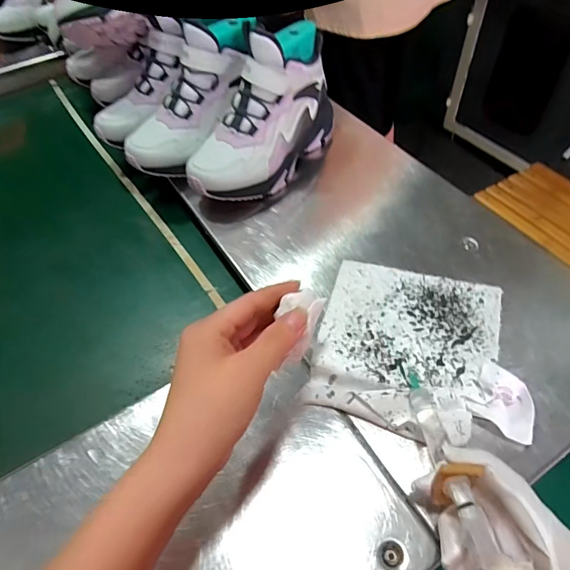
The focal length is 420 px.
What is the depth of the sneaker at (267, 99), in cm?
52.5
